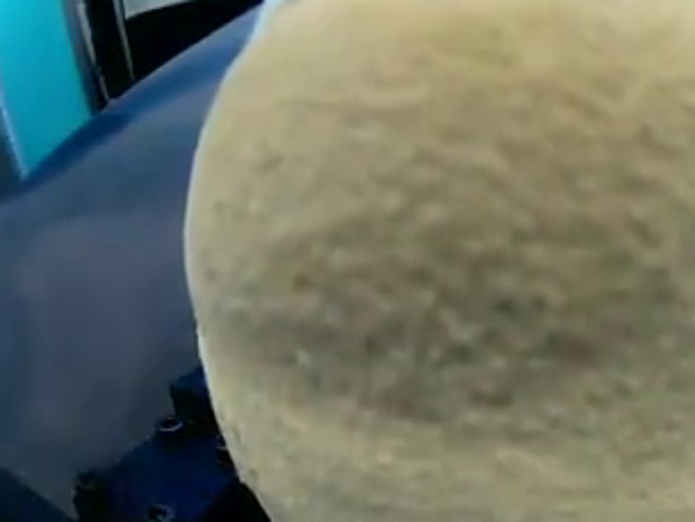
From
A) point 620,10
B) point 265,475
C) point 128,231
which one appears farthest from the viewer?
point 128,231

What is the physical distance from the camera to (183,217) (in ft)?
0.811

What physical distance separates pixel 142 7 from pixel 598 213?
3.814ft

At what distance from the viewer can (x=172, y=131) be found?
35.1cm

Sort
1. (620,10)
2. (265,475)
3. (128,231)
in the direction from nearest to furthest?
(620,10)
(265,475)
(128,231)

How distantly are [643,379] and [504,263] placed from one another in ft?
0.058

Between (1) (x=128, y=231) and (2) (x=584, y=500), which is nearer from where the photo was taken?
(2) (x=584, y=500)

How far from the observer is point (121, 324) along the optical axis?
192 millimetres

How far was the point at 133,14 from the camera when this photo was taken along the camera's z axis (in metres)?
0.925

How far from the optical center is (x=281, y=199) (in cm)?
4.7

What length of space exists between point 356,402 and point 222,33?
699 mm

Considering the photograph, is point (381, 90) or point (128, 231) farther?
point (128, 231)

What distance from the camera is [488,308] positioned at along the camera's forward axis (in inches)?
1.58

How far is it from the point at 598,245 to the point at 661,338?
0.011 m

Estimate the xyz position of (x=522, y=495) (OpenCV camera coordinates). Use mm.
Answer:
(16, 25, 43)

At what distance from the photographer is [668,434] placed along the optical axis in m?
0.039

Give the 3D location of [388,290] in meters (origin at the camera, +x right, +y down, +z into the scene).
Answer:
(0.004, 0.003, 0.043)

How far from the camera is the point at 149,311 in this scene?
7.68 inches

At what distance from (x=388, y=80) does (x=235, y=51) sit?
1.802 ft

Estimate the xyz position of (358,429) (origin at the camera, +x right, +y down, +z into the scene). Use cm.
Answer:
(0.0, 1.8, 4.9)

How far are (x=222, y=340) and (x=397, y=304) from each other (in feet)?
0.083

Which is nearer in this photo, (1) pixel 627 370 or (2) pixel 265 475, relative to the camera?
(1) pixel 627 370

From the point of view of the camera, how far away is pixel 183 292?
0.200 m
